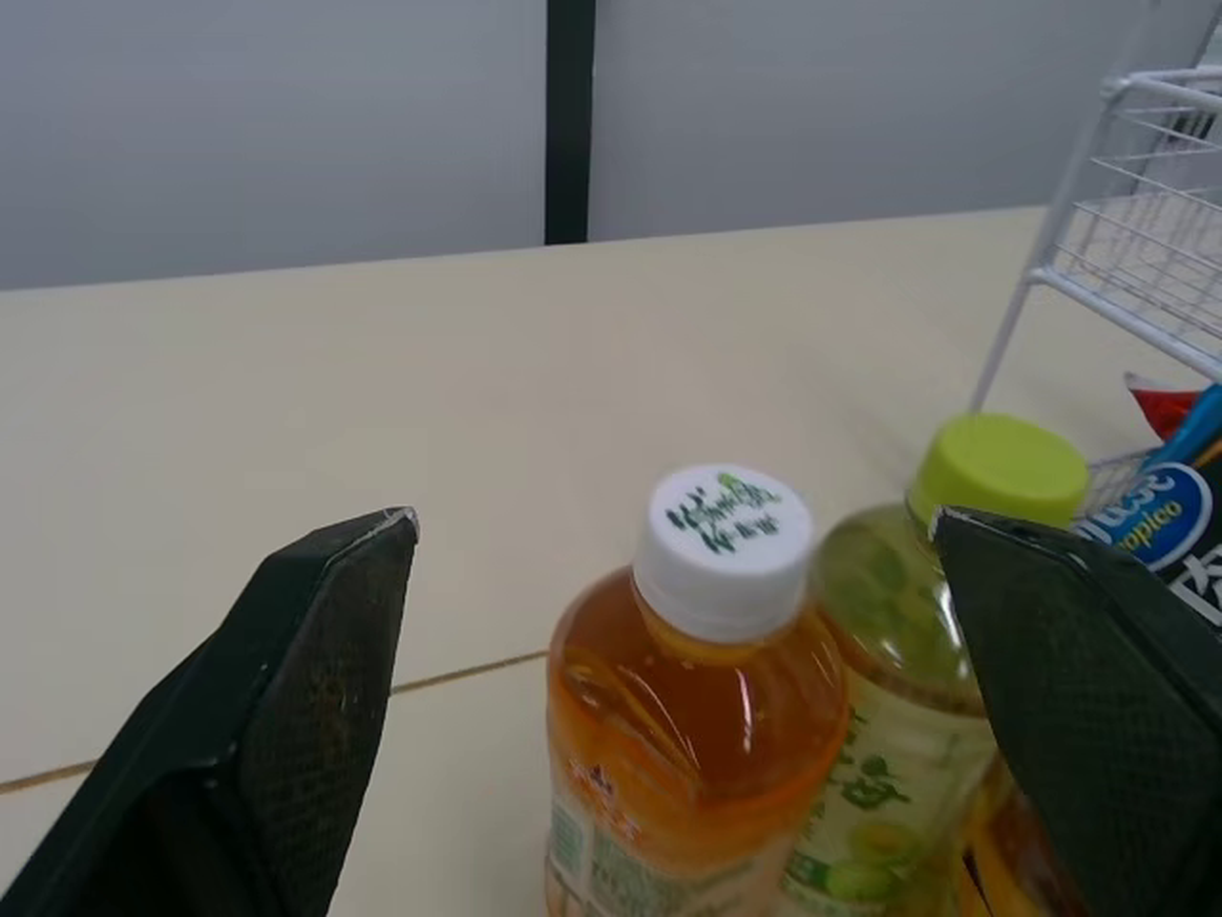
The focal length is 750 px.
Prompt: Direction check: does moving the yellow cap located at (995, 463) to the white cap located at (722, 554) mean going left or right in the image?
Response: Left.

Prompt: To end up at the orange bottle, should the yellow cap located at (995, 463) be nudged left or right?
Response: Left.

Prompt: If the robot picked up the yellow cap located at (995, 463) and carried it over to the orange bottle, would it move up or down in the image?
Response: Down.

